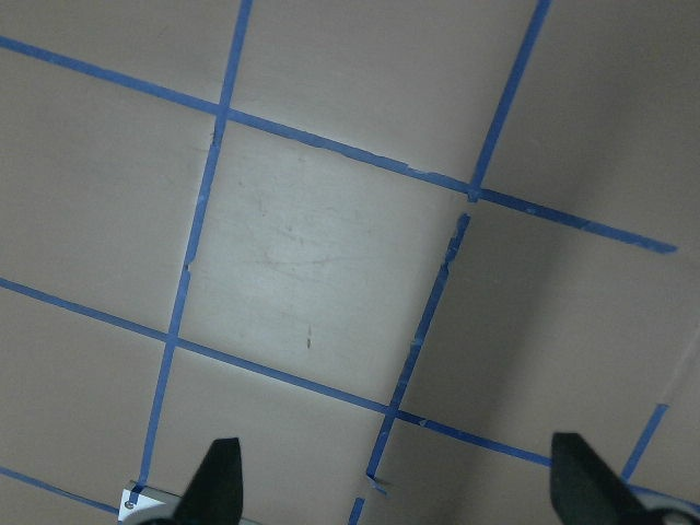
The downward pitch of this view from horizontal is 74 degrees.
